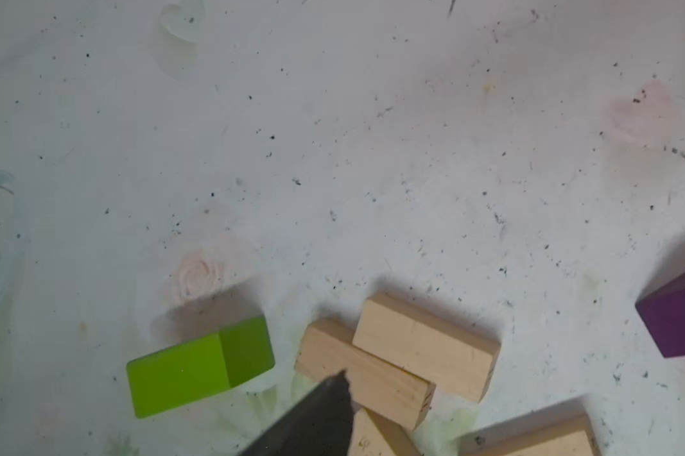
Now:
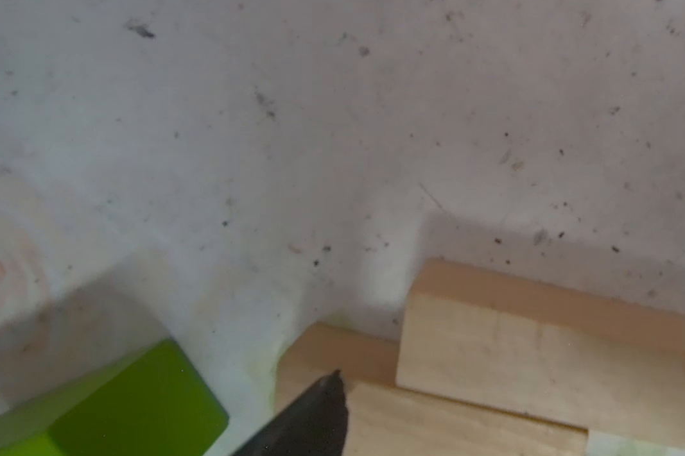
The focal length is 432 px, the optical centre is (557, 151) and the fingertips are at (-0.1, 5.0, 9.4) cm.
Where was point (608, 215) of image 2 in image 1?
[458, 282]
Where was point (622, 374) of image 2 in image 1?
[446, 353]
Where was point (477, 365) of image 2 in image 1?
[387, 339]
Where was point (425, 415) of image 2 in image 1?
[362, 362]
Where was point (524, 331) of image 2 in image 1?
[408, 325]
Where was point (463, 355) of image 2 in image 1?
[382, 333]
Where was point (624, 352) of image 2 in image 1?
[448, 341]
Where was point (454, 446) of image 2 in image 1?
[370, 381]
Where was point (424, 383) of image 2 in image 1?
[364, 345]
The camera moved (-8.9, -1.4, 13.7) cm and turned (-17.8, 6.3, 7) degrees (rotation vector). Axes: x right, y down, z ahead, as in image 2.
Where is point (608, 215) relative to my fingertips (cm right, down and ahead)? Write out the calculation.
Match in image 1: (458, 282)
Lens distortion: small
Without the rotation = (458, 282) rotated by (17.8, -6.3, -7) degrees = (421, 160)
Disparity in x = 421 - 608 = -187 px
Pixels from centre = 421 - 557 = -136 px
Depth = (focal length × move right - pixels from centre × move ahead) / disparity = (432 × (-8.9) - (-136) × 13.7) / (-187) = (-3844.8 - (-1863.2)) / (-187) = -1981.6 / (-187) = 10.6 cm
Right of the camera = (x - centre x) × depth / focal length = (608 - 557) × 10.6 / 432 = 1.3 cm
Down from the camera = (y - centre y) × depth / focal length = (215 - 151) × 10.6 / 432 = 1.6 cm
Offset = (right, down, depth) - fingertips = (1.3, 1.6, 10.6) - (-0.1, 5.0, 9.4) = (1.4, -3.4, 1.2) cm
Between the fingers? no
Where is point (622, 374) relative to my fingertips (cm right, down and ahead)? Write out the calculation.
Match in image 1: (446, 353)
Lens distortion: small
Without the rotation = (446, 353) rotated by (17.8, -6.3, -7) degrees = (423, 223)
Disparity in x = 423 - 622 = -199 px
Pixels from centre = 423 - 557 = -134 px
Depth = (focal length × move right - pixels from centre × move ahead) / disparity = (432 × (-8.9) - (-134) × 13.7) / (-199) = (-3844.8 - (-1835.8)) / (-199) = -2009 / (-199) = 10.1 cm
Right of the camera ≈ 1.5 cm
Down from the camera ≈ 4.9 cm
Offset = (right, down, depth) - fingertips = (1.5, 4.9, 10.1) - (-0.1, 5.0, 9.4) = (1.6, -0.1, 0.7) cm
Between the fingers? maybe
